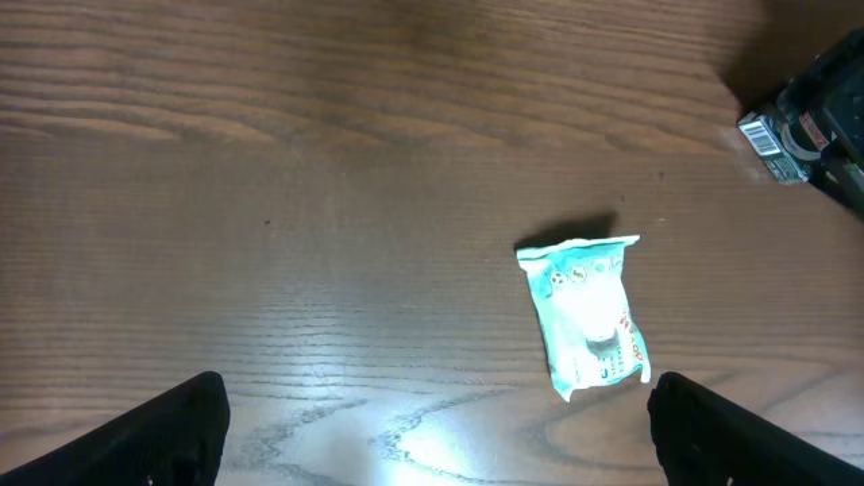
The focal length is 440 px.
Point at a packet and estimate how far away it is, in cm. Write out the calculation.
Location: (591, 336)
Opposite edges: (576, 240), (603, 386)
Apparent size = √((603 − 576)² + (386 − 240)²) = 148 px
Physical size ≈ 10.9 cm
Depth = focal length × physical size / apparent size = 440 × 10.9 / 148 = 32.4 cm
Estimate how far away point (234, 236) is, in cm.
29.6
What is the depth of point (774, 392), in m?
0.370
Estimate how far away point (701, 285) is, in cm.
35.4
